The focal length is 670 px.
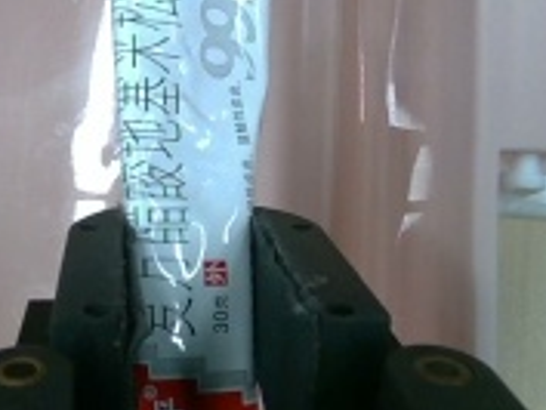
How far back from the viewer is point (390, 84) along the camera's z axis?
0.223 metres

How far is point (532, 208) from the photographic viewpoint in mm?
110

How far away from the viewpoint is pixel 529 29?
0.095 m

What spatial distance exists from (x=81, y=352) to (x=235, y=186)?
0.115 feet

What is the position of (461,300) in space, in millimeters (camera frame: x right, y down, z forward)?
(20, 11, 81)

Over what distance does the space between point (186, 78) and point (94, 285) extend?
32mm

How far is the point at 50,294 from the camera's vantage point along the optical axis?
214 millimetres

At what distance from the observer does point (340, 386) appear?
0.257ft

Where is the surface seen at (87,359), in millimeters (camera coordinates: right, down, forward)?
(-20, 17, 72)

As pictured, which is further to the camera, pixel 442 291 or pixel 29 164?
pixel 29 164

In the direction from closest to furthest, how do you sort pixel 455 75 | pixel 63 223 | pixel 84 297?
pixel 84 297, pixel 455 75, pixel 63 223

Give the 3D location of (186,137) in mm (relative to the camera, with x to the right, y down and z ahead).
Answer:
(-12, -10, 94)

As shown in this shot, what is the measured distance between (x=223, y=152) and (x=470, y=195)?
33 millimetres

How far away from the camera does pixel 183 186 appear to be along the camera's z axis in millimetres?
94

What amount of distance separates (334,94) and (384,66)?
0.017 metres

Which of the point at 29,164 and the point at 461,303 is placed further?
the point at 29,164

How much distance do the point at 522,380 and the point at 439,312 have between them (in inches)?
5.61

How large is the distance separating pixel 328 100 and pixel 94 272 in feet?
0.499

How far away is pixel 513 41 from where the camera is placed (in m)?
0.095

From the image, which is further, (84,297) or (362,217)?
(362,217)

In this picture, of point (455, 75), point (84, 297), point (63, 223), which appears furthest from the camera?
point (63, 223)

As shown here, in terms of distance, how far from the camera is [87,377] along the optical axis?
0.072m

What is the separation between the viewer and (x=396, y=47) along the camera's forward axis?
0.224 metres
